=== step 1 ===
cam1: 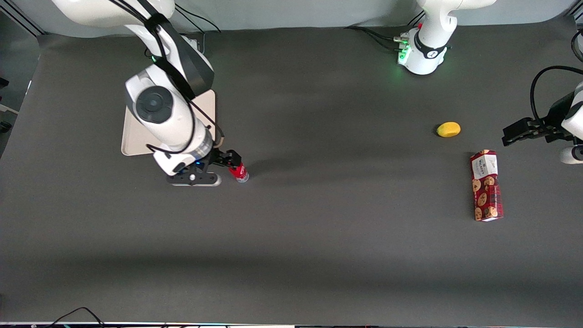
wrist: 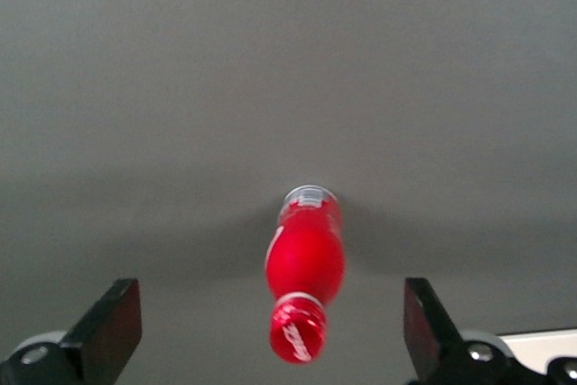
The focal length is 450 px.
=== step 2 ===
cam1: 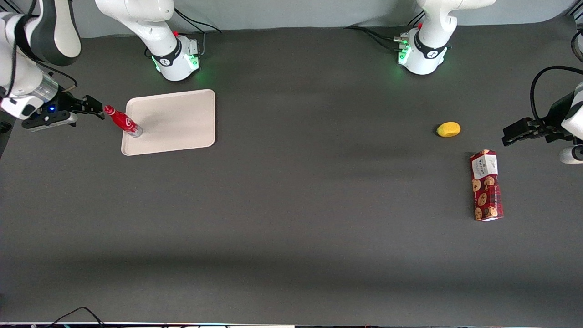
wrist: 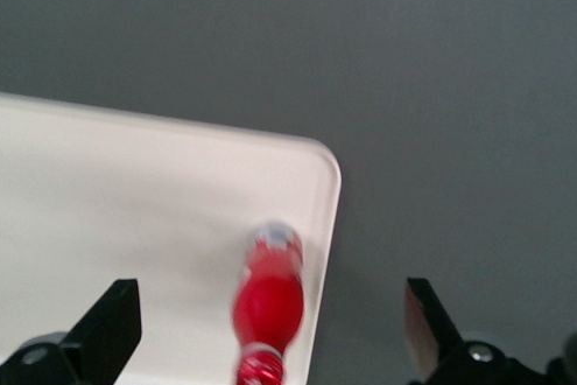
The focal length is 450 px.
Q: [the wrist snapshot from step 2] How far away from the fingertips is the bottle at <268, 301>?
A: 14.4 cm
